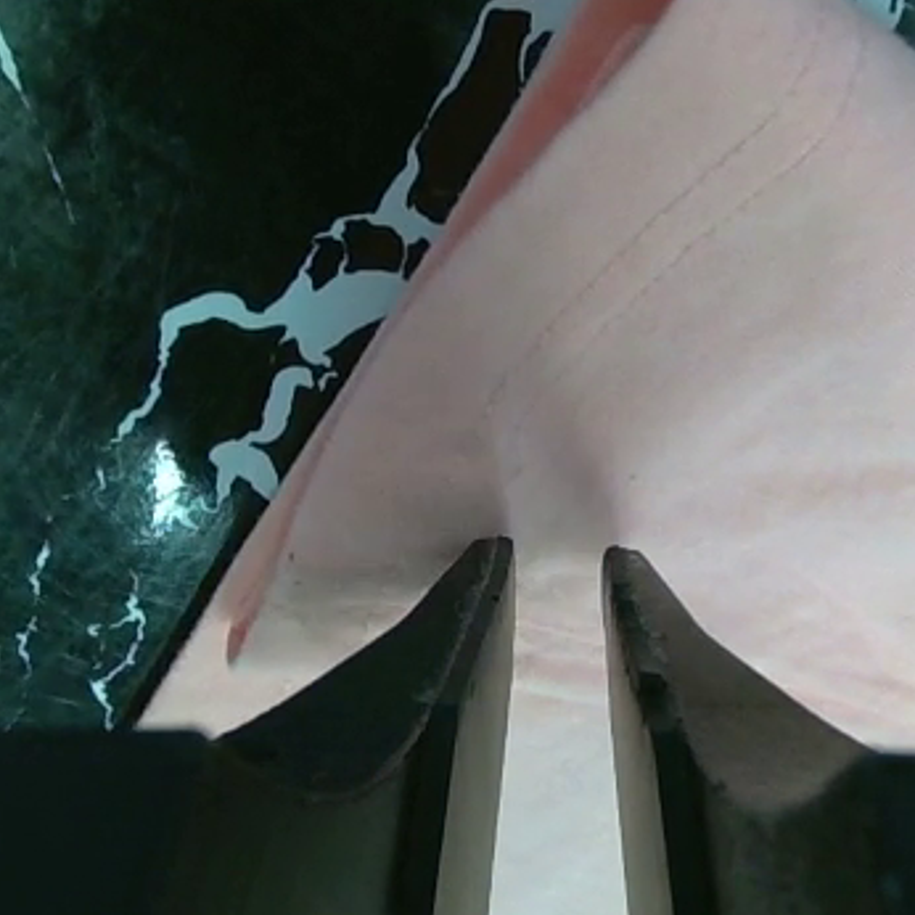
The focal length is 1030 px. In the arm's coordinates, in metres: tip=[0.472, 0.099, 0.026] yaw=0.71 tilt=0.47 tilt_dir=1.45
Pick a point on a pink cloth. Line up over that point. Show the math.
Pink cloth: pixel (860, 400)
Going straight down, the gripper lands at: (543, 545)
Gap right in the image ≈ 0.048 m
Gap up in the image ≈ 0.018 m
Image right, in the arm's axes = (cos(yaw), sin(yaw)) = (cos(0.71), sin(0.71)) = (0.758, 0.652)
Image up, in the arm's axes = (-sin(yaw), cos(yaw)) = (-0.652, 0.758)
Move = gap right · image right + gap up · image up = 0.048 · (0.758, 0.652) + 0.018 · (-0.652, 0.758) = (0.025, 0.045) m
New position = tip + move = (0.472, 0.099) + (0.025, 0.045) = (0.497, 0.144) m
Length of the move = √(0.025² + 0.045²) = 0.051 m
Lined up before moving (within 0.02 m)? 0.051 ≥ 0.02, so no
